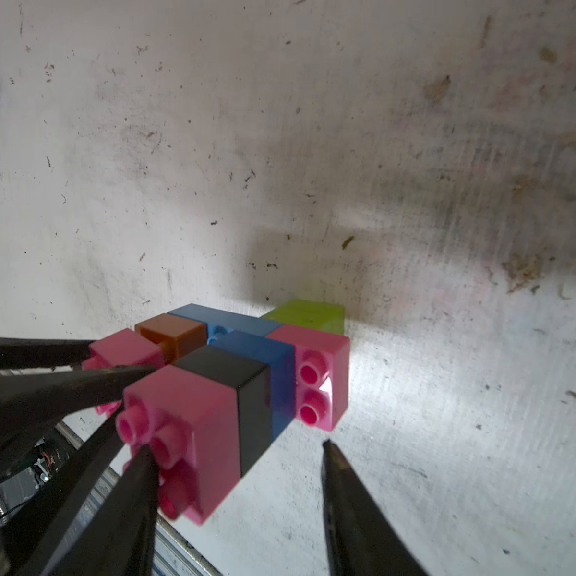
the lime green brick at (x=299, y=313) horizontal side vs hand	right
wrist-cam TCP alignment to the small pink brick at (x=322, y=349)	1.3 inches right, 0.2 inches up
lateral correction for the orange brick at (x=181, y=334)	1.2 inches left
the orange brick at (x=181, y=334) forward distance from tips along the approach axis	2.6 inches
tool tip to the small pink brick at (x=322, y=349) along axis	1.8 inches
